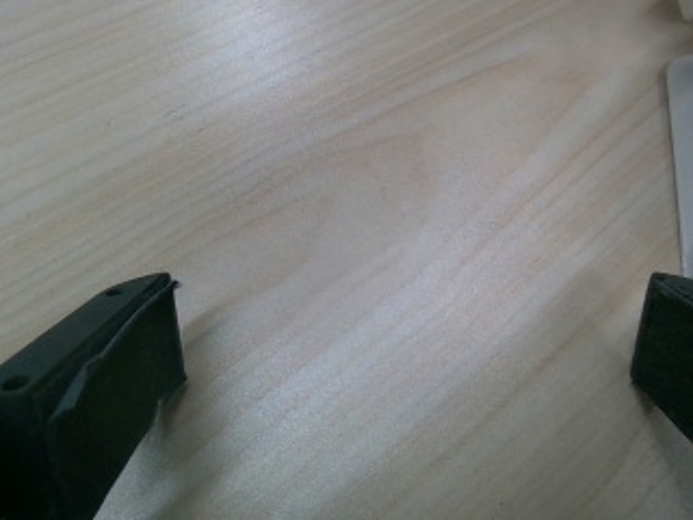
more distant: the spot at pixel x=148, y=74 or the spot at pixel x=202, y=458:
spot at pixel x=148, y=74
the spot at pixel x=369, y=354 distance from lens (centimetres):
10.3
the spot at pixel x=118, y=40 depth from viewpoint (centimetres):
14.9
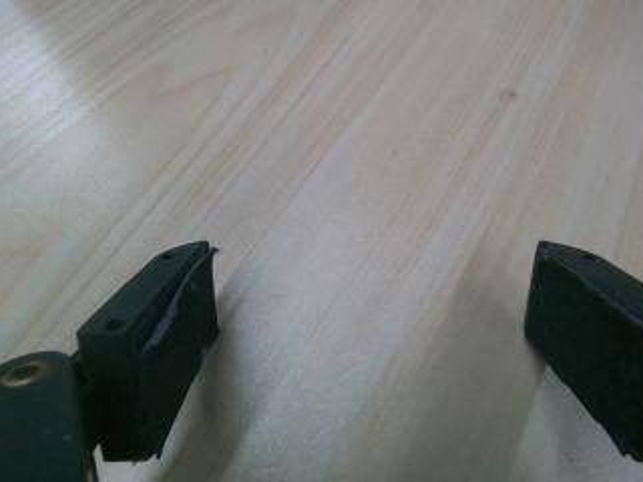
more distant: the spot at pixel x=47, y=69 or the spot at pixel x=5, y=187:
spot at pixel x=47, y=69
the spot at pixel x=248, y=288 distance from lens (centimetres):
11.2
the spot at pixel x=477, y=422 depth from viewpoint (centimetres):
9.5
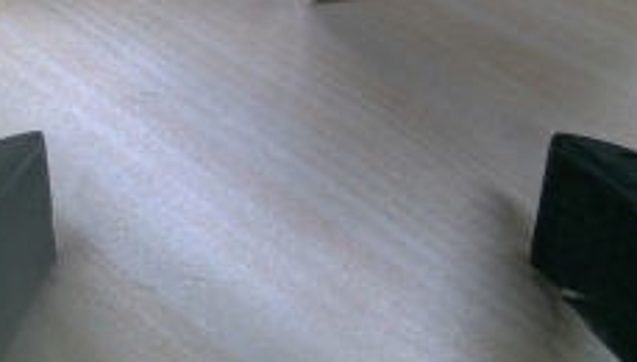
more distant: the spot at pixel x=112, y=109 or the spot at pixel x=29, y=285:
spot at pixel x=112, y=109
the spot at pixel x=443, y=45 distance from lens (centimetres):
12.6
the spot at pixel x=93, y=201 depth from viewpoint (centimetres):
10.4
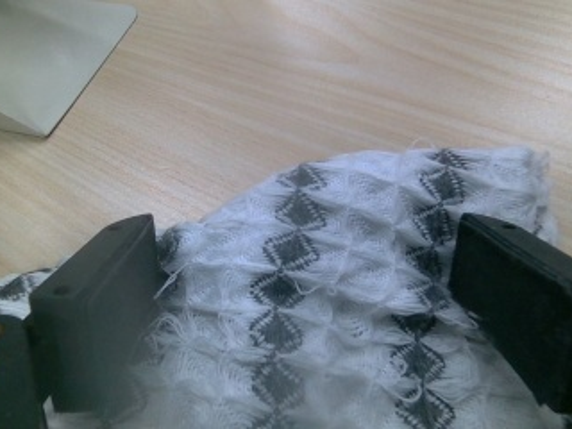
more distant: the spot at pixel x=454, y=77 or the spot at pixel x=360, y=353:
spot at pixel x=454, y=77
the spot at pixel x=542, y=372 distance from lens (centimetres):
6.5
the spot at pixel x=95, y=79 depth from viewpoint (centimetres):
15.6
